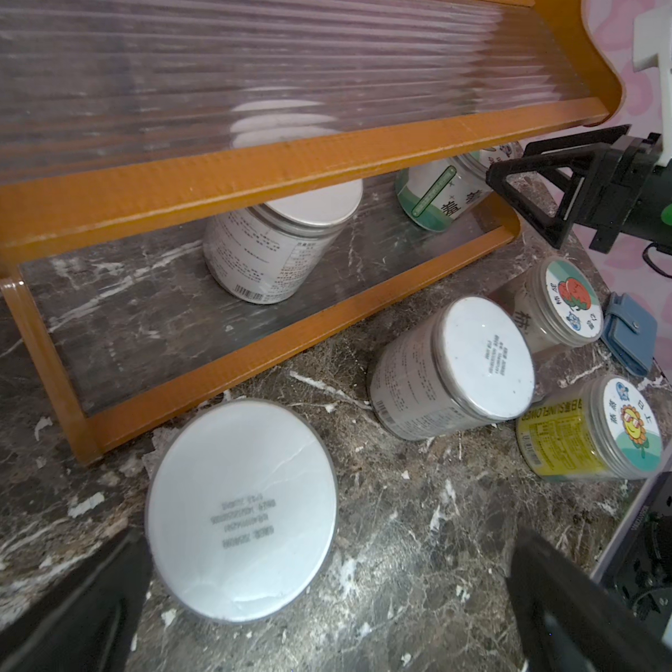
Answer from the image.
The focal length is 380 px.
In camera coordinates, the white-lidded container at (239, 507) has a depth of 16.2cm.
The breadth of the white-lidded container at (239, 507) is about 8.2cm.
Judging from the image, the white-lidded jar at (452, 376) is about 12.2cm long.
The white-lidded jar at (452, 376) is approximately 7.9cm in width.
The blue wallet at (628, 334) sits 51.4cm from the camera.
